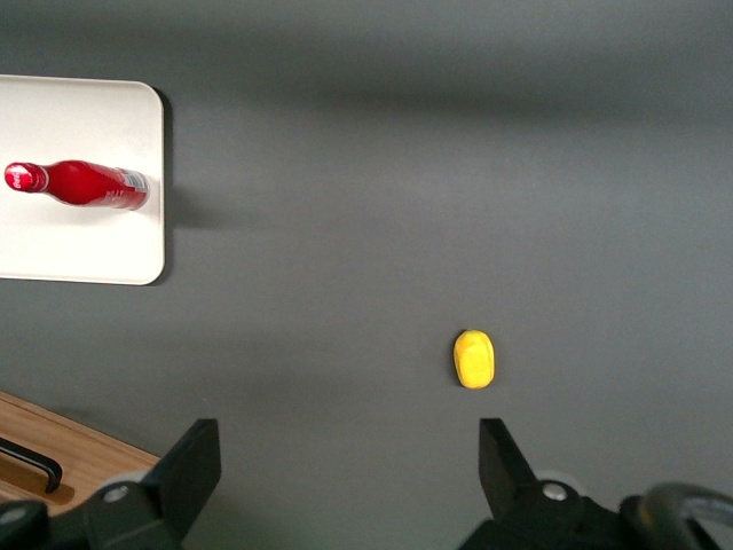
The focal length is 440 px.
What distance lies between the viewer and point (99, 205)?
0.504 meters

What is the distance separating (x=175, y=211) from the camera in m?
0.592

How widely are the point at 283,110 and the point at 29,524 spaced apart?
555mm

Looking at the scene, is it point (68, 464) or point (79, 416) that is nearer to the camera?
point (68, 464)

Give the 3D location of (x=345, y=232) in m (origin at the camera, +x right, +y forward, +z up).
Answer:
(-0.036, 0.594, 0.058)

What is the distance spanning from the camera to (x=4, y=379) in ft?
2.043

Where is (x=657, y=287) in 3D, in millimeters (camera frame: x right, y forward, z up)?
(393, 602, -16)

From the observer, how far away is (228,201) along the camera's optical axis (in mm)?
590

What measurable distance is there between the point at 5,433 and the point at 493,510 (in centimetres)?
67.8

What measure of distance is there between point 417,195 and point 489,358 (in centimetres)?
23.4

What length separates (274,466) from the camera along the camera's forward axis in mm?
638

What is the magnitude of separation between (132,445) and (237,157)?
0.439m

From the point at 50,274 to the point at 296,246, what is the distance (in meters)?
0.343

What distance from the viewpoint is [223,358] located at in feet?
2.026

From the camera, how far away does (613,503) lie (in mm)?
642

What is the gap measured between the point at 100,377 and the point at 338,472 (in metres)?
0.366

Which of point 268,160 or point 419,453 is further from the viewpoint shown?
point 419,453

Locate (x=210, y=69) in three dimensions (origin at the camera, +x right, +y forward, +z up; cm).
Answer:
(-21.0, 56.8, 26.7)

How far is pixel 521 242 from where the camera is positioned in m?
0.595

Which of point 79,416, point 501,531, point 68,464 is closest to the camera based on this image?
point 501,531

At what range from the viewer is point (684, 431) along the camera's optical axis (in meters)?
0.628

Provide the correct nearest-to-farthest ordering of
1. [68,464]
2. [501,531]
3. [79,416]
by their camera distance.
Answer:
[501,531] → [68,464] → [79,416]

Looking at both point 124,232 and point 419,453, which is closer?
point 124,232
